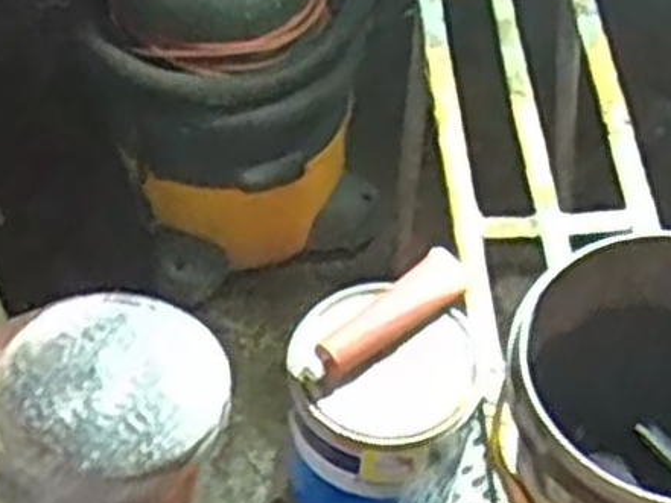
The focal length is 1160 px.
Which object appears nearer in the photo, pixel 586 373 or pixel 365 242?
pixel 586 373

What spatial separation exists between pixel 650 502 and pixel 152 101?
117.7 cm

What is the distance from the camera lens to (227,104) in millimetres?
1692

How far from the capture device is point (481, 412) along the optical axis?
1007mm

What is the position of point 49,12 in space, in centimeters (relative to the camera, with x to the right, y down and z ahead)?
(-41.4, -34.9, 173.7)

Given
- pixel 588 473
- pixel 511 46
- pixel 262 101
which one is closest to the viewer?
pixel 588 473

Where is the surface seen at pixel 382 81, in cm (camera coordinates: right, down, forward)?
(6.9, -24.4, 165.9)

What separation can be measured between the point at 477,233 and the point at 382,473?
309mm

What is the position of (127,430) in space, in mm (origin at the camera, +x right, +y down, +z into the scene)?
(-71, 61, 404)

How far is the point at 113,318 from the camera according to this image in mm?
436

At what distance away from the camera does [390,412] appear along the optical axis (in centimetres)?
96.3

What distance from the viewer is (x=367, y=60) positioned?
1637mm

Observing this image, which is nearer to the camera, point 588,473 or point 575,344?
point 588,473

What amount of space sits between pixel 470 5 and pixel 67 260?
895 mm

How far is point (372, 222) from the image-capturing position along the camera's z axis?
5.987 ft

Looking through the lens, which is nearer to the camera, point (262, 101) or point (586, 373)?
point (586, 373)

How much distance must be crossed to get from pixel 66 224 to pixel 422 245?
584 mm

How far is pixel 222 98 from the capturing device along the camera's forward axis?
1.68 meters

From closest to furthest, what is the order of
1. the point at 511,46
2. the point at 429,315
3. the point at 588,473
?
the point at 588,473
the point at 429,315
the point at 511,46

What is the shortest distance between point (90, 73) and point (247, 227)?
32.8cm

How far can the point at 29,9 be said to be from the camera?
5.714 feet

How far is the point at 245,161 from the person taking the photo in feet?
5.76

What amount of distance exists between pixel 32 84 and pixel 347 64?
1.660 ft
